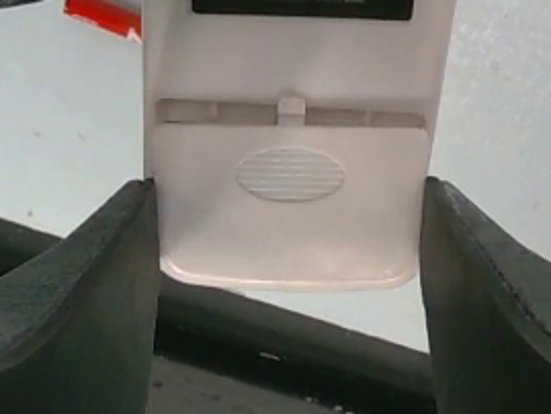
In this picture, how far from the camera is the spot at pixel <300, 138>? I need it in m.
The spot at pixel <300, 138> sits about 0.142 m away.
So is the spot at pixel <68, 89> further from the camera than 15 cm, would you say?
yep
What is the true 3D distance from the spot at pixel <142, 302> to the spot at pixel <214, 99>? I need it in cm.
About 3.8 cm.
